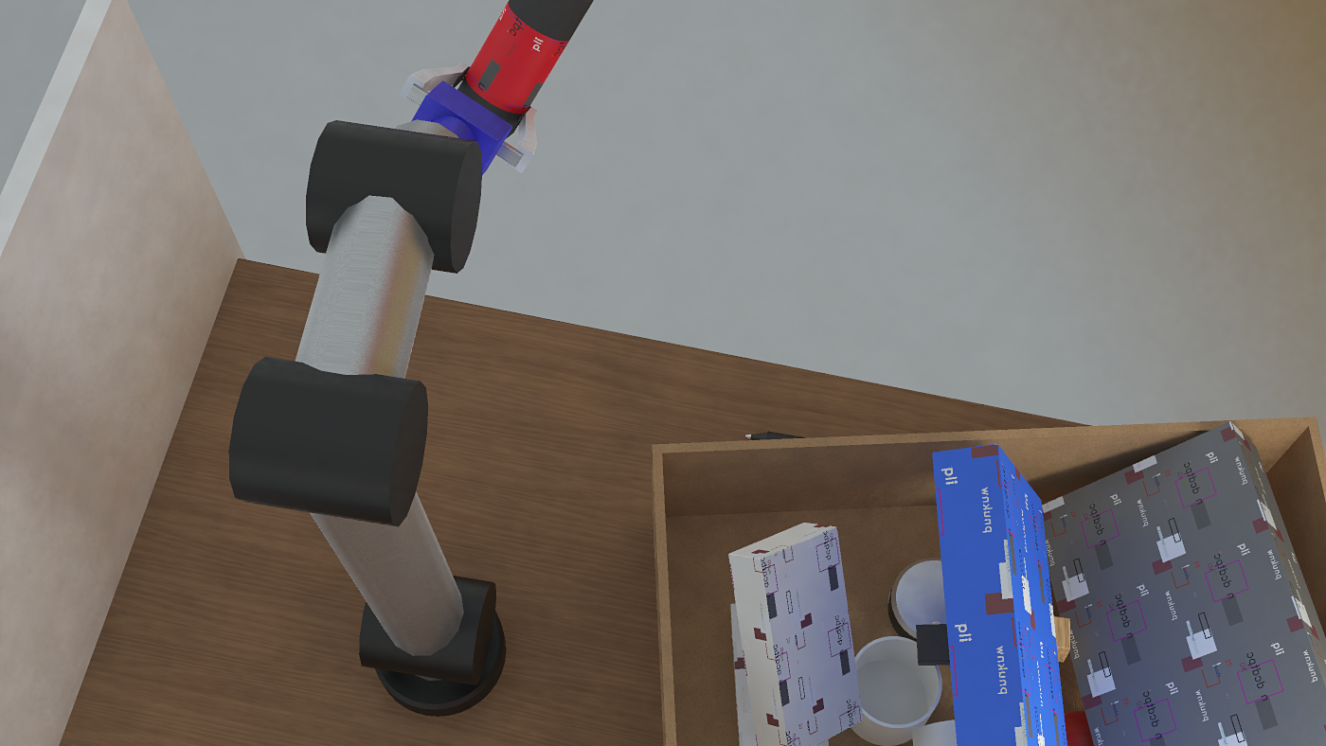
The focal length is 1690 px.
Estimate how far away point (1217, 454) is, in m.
1.496
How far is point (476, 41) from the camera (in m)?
2.776
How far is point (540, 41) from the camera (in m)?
1.394
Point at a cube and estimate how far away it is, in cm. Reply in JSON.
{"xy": [932, 645], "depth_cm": 147.7}
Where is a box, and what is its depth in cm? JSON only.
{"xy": [797, 636], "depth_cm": 143.0}
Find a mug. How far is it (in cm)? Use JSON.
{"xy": [894, 690], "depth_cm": 157.4}
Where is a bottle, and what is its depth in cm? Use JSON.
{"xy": [521, 54], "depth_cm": 139.9}
